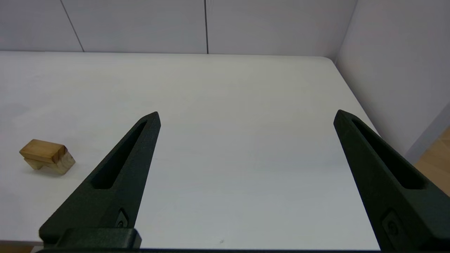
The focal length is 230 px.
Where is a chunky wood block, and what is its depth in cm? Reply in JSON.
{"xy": [43, 153], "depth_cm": 34.9}
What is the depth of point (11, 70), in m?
0.638
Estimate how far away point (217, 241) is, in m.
0.288
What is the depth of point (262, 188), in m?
0.346
